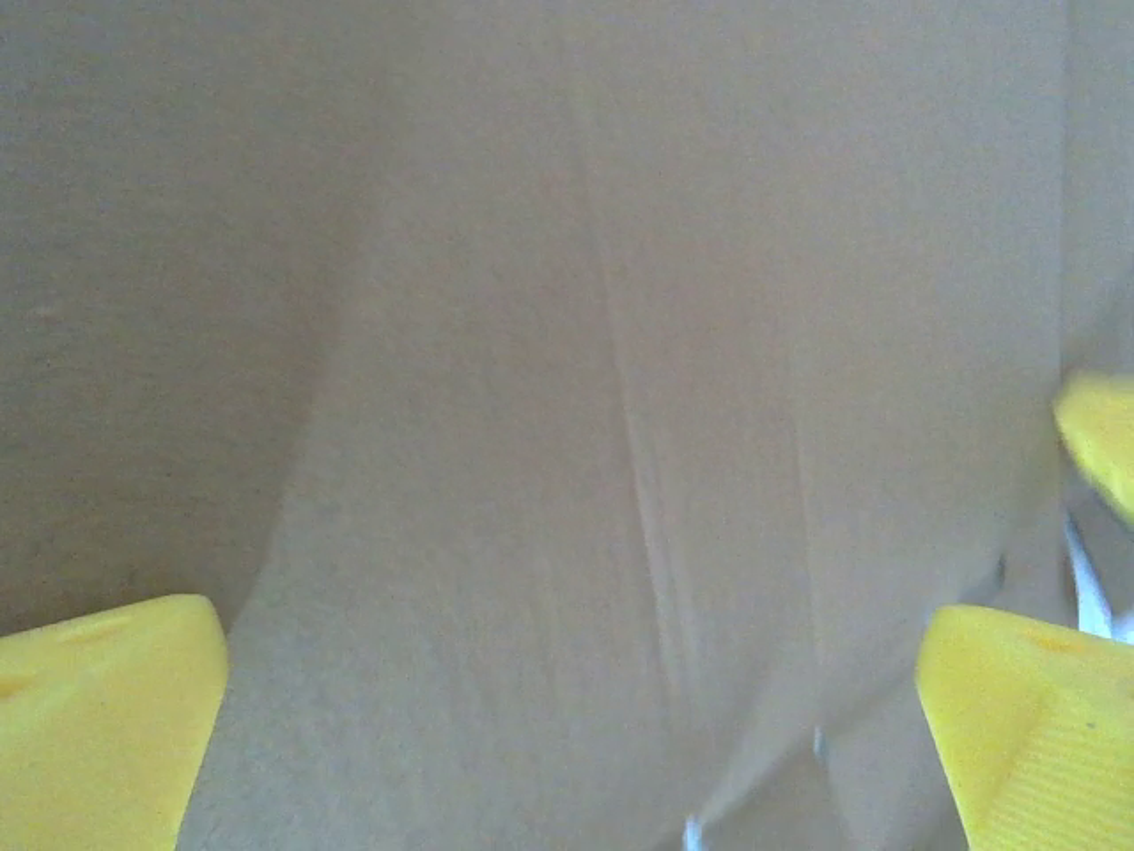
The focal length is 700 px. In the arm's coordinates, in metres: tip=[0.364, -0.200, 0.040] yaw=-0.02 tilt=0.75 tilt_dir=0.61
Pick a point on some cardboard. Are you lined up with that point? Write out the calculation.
Cardboard: pixel (599, 350)
Spot straight below the gripper: (467, 580)
Offset right in the picture ≈ 0.027 m
Offset up in the picture ≈ 0.040 m
Picture right, in the arm's axes = (cos(yaw), sin(yaw)) = (cos(-0.02), sin(-0.02)) = (1.000, -0.020)
Picture up, in the arm's axes = (-sin(yaw), cos(yaw)) = (0.020, 1.000)
Move = offset right × picture right + offset up × picture up = 0.027 × (1.000, -0.020) + 0.040 × (0.020, 1.000) = (0.028, 0.039) m
Target = tip + move = (0.364, -0.200) + (0.028, 0.039) = (0.392, -0.161) m
Distance to move = √(0.028² + 0.039²) = 0.048 m
Lined up (within 0.02 m)? 0.048 ≥ 0.02, so no
